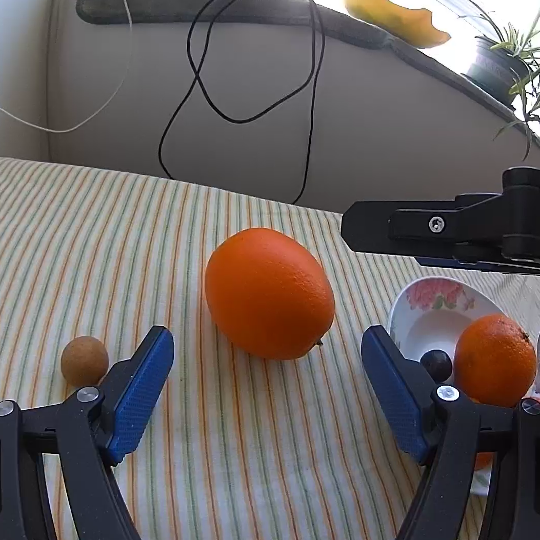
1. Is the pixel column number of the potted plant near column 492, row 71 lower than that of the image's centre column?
no
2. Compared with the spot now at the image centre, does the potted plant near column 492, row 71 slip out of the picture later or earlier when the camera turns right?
later
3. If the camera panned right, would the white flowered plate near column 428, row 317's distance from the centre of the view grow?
no
